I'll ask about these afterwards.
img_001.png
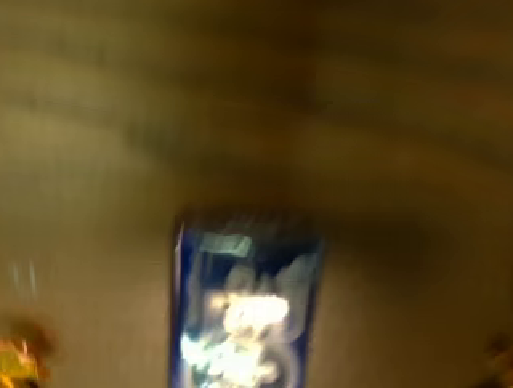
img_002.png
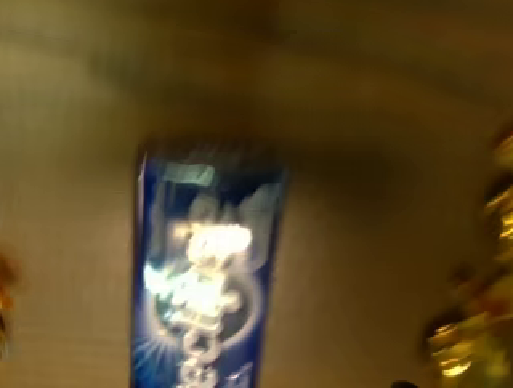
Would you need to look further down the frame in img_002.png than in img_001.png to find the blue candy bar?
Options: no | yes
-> no
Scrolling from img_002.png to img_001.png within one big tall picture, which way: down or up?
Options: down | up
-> up
